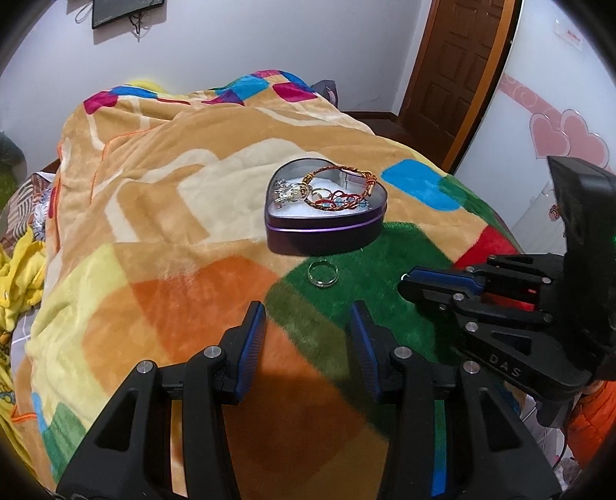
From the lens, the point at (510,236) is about 9.5 in away.
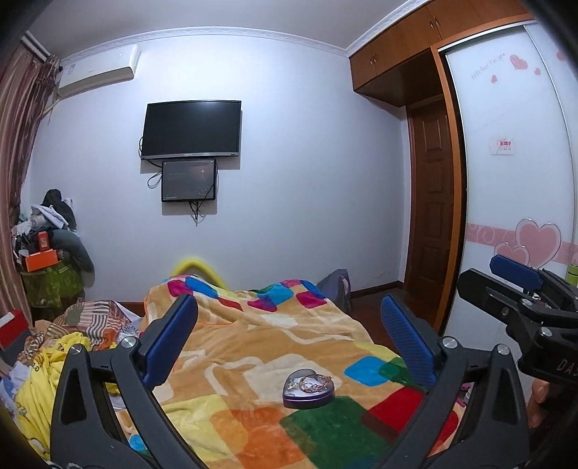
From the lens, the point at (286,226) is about 68.4 in away.
